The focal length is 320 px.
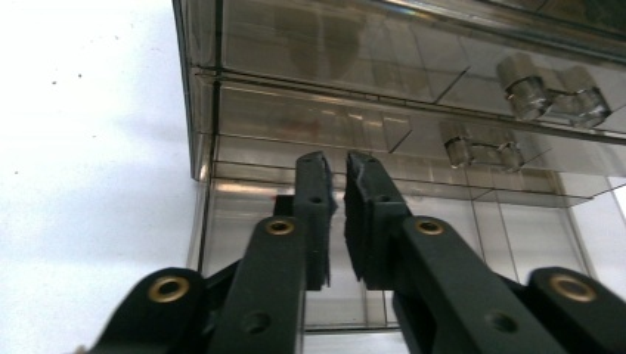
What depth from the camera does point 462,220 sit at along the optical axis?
18.1cm

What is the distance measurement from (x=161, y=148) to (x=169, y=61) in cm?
5.5

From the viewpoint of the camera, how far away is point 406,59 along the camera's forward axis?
92mm

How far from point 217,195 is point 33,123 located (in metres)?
0.087

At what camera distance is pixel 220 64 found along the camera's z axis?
0.090 metres

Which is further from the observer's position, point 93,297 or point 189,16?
point 93,297

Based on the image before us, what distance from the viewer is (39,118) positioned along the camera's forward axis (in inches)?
5.61

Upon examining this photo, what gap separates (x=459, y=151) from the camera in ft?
0.424

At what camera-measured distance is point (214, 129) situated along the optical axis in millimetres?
116

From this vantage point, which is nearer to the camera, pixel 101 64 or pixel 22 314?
pixel 22 314

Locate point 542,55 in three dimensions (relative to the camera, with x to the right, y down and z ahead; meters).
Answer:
(0.067, -0.035, 0.092)

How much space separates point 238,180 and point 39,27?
130mm

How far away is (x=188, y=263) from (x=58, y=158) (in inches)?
2.88

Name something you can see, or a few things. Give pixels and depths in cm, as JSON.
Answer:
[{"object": "box wall", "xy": [384, 96], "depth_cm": 10.6}]

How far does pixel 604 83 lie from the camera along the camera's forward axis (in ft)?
0.343

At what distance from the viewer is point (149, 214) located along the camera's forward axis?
0.138 m

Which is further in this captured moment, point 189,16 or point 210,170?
point 210,170

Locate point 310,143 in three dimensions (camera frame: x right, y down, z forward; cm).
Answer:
(-0.1, -1.2, 12.0)
